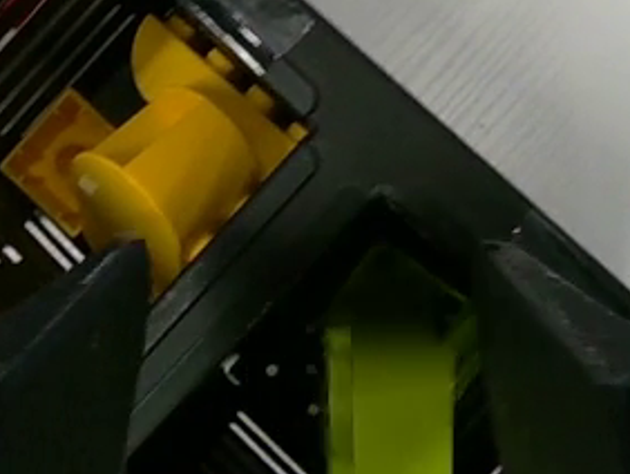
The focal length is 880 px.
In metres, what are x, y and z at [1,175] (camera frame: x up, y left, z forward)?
(0.018, 0.092, 0.256)

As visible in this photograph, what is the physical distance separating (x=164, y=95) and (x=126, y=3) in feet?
0.108

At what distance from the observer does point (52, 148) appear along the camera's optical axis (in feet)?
0.839

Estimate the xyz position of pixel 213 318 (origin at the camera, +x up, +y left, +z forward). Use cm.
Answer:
(-1.5, 1.9, 17.0)

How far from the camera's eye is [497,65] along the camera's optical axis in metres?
0.289

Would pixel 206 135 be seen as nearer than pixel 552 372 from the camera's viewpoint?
No

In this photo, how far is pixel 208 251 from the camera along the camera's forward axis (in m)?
0.169

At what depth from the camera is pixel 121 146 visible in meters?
0.221

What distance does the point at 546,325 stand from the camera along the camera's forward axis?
0.105 meters

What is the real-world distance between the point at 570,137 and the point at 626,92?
0.024 metres

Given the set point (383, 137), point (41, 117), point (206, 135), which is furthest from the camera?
point (41, 117)

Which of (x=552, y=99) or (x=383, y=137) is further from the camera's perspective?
(x=552, y=99)

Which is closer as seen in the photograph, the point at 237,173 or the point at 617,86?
the point at 237,173

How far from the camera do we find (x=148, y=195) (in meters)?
0.208

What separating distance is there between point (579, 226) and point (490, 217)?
0.135 m

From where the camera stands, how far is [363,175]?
0.167 meters

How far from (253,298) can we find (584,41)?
0.566 ft

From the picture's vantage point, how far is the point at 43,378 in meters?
0.100

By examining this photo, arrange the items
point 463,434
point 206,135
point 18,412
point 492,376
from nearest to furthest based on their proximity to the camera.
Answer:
point 18,412 → point 492,376 → point 206,135 → point 463,434

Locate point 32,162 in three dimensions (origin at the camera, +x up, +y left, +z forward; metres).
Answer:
(0.022, 0.083, 0.257)

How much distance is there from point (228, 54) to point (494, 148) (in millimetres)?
137

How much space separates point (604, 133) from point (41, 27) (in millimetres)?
180

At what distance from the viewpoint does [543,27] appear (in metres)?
0.287
